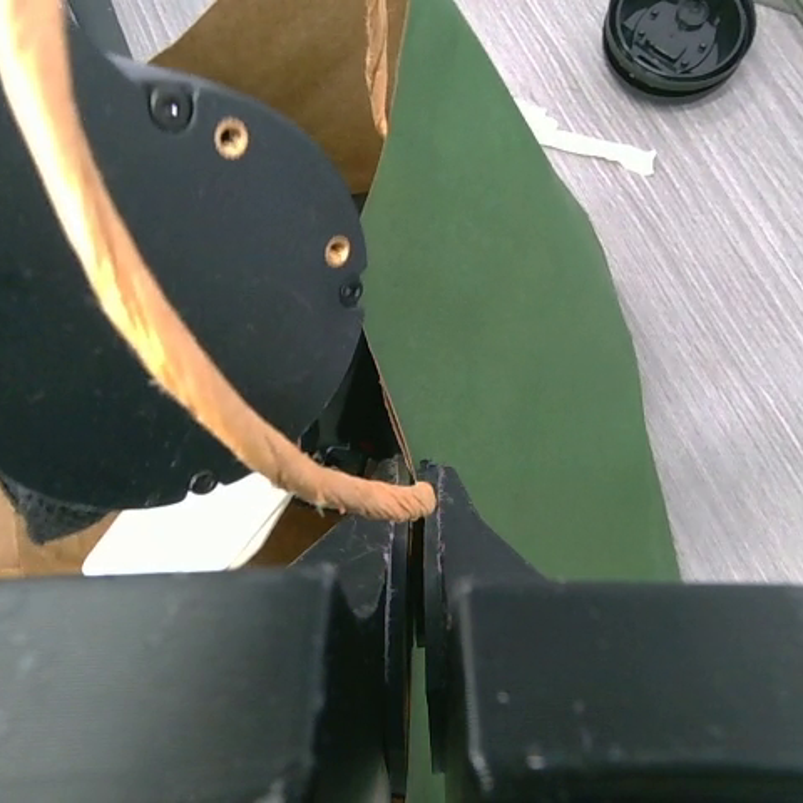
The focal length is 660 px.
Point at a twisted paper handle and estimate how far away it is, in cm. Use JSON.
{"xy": [27, 29], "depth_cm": 5.9}
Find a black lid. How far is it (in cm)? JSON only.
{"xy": [671, 49], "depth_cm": 41.1}
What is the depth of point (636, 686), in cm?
3.1
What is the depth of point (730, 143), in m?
0.412
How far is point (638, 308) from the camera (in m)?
0.400
